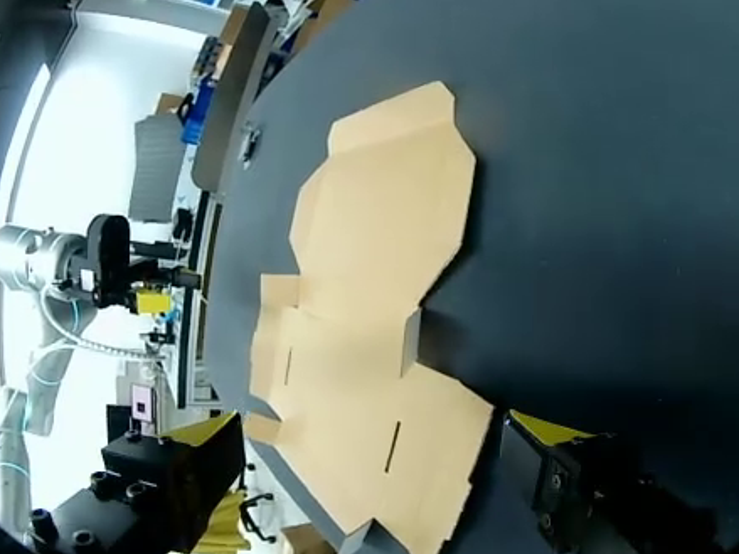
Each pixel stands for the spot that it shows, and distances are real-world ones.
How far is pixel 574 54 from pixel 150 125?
3.45 m

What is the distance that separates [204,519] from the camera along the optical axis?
2.81 inches

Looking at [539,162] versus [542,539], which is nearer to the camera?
[542,539]

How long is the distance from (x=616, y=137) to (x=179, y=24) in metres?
3.85

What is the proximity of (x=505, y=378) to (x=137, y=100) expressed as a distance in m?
3.77

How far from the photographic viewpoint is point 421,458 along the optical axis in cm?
21.8

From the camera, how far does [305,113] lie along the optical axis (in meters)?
0.49

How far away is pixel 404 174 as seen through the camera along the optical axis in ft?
0.92

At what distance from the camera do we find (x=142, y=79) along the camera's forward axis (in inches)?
100.20

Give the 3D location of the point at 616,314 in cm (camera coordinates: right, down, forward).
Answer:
(11.8, 1.6, 13.9)

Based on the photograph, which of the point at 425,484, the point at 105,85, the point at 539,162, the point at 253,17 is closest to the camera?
the point at 539,162

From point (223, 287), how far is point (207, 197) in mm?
893

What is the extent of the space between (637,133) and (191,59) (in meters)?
3.90

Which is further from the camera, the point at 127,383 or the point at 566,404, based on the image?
the point at 127,383

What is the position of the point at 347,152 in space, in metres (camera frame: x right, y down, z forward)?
(-0.024, -0.133, 0.363)

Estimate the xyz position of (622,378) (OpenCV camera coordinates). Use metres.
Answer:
(0.118, 0.046, 0.130)

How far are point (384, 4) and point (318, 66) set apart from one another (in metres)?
0.16

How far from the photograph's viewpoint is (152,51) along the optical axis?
251.9cm

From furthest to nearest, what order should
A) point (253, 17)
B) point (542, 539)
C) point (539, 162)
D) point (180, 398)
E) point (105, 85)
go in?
point (105, 85)
point (253, 17)
point (180, 398)
point (539, 162)
point (542, 539)

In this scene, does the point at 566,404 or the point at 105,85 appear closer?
the point at 566,404

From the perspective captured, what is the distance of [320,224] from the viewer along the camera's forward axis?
0.38 metres

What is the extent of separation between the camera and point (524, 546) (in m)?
0.14

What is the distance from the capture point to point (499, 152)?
21.0cm
